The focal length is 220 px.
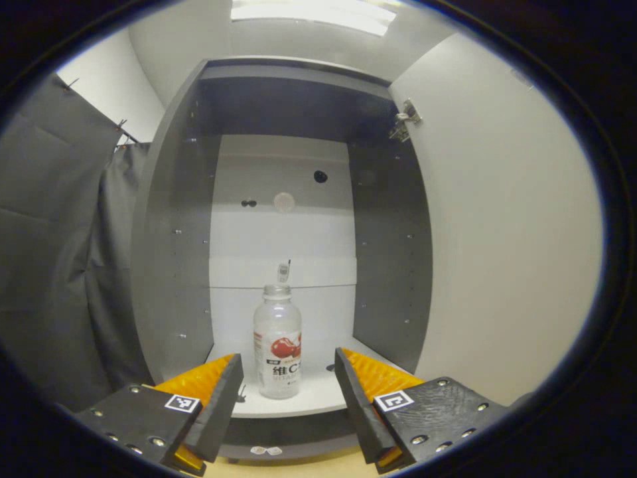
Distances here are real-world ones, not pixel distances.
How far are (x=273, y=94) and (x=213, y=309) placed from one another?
0.588 metres

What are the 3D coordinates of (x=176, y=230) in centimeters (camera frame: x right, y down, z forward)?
(-20.2, -1.4, 25.6)

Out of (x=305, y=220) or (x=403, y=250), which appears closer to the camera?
(x=403, y=250)

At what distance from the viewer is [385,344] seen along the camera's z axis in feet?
1.292

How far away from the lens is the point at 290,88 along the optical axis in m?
0.330

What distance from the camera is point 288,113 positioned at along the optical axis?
0.437 metres

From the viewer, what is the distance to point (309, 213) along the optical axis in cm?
56.5

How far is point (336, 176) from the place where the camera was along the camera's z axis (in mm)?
609

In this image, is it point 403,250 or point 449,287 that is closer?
point 449,287

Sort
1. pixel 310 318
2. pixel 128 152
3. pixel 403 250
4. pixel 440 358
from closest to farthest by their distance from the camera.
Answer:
pixel 440 358 → pixel 403 250 → pixel 310 318 → pixel 128 152

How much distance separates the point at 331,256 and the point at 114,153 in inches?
54.28

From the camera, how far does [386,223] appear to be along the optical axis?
43.6 centimetres

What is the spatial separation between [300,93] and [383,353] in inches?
25.70

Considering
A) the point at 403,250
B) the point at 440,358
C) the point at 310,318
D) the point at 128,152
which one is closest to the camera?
the point at 440,358

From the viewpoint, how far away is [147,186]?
0.166m

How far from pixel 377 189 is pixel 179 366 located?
21.11 inches

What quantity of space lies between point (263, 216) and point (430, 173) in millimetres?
400

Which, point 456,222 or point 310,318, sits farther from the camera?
point 310,318

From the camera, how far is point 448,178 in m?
0.255

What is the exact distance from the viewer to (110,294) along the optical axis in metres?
0.549

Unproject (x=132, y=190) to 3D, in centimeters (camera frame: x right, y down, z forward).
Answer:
(-93.1, -29.6, 75.0)

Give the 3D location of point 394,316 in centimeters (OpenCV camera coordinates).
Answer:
(15.8, 17.1, 38.3)

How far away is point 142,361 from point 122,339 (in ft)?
0.462
